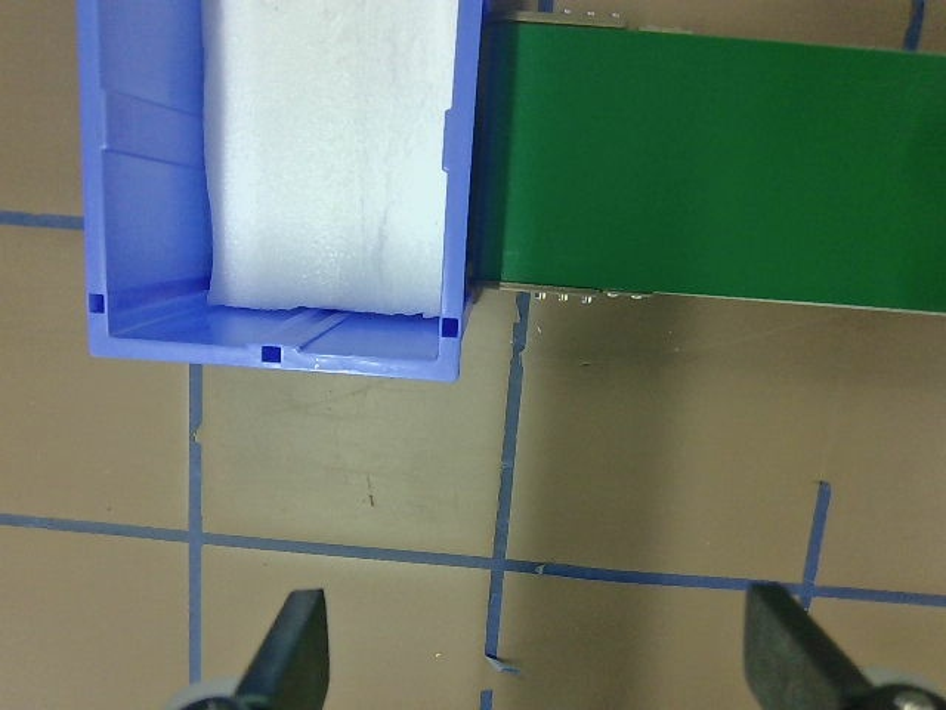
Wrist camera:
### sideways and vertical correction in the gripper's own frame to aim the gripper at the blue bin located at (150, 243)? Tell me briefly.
It's 20.6 centimetres to the left and 9.6 centimetres up.

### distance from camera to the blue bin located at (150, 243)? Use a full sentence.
The camera is 40.2 centimetres from the blue bin located at (150, 243).

